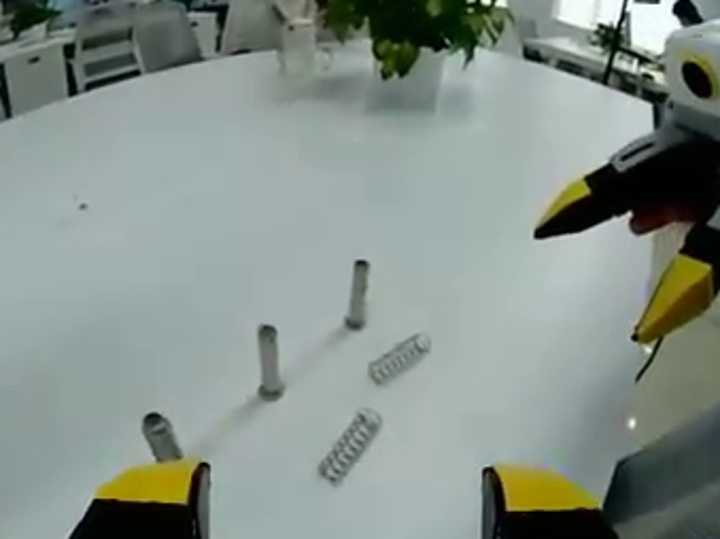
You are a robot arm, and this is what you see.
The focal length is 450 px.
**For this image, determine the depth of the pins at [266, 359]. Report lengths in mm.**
266 millimeters.

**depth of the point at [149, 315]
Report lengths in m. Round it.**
0.34 meters.

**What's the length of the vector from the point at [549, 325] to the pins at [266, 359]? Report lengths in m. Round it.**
0.25 meters.

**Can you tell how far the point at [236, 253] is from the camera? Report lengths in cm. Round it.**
42 centimeters.

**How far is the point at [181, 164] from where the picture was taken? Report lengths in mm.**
571 millimeters.

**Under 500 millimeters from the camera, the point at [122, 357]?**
Yes.

